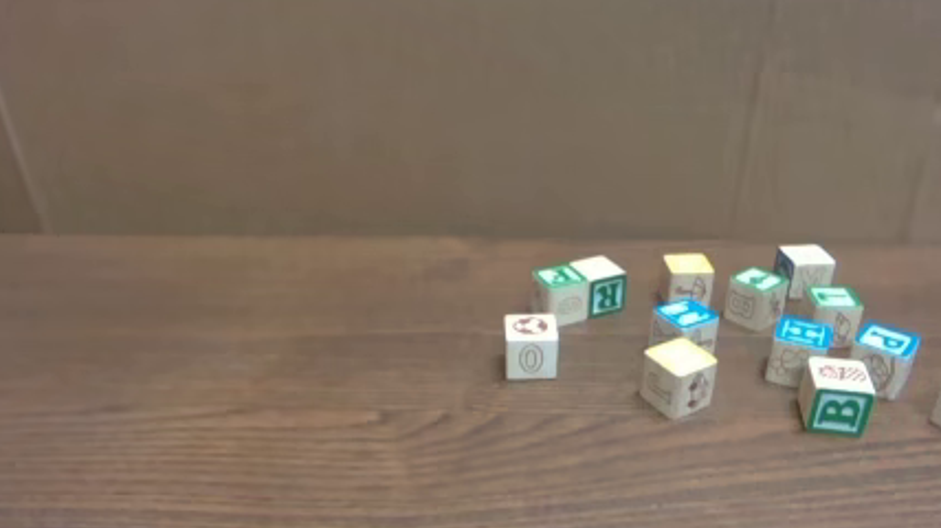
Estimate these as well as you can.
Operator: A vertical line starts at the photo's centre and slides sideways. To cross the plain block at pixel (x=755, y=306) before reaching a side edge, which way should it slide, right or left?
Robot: right
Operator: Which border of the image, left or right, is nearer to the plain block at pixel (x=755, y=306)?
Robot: right
